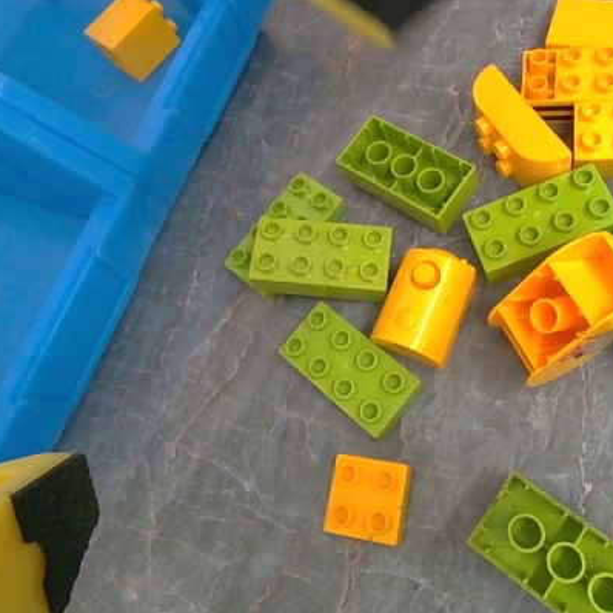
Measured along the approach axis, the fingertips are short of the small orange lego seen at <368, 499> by 112 millimeters.
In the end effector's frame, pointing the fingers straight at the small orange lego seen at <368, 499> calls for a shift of 7 millimeters left and 127 millimeters down.
